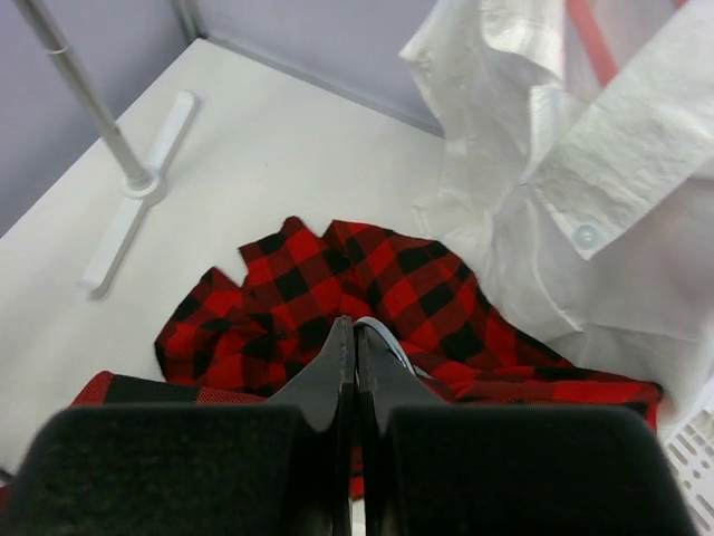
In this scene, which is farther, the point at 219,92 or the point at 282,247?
the point at 219,92

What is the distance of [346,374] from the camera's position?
9.7cm

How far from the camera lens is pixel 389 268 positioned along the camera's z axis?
1.894ft

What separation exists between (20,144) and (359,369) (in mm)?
760

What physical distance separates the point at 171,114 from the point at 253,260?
301 mm

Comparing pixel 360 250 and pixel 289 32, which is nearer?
pixel 360 250

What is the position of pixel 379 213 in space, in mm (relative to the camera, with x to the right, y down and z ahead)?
(28, -90, 669)

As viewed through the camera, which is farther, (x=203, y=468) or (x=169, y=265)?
(x=169, y=265)

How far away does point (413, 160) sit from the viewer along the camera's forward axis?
0.714 meters

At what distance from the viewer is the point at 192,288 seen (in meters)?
0.595

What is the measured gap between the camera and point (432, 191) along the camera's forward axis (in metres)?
0.690

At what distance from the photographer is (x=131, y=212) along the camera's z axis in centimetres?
62.9

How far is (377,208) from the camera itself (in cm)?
67.2

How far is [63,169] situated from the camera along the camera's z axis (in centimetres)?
68.9

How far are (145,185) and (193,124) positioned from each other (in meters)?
0.151

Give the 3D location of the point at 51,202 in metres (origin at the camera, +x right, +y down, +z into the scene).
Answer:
(-0.466, -0.105, 0.650)

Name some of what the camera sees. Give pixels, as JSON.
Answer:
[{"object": "pale curved strip", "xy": [385, 335]}]

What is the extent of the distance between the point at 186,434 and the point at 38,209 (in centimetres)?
77.8
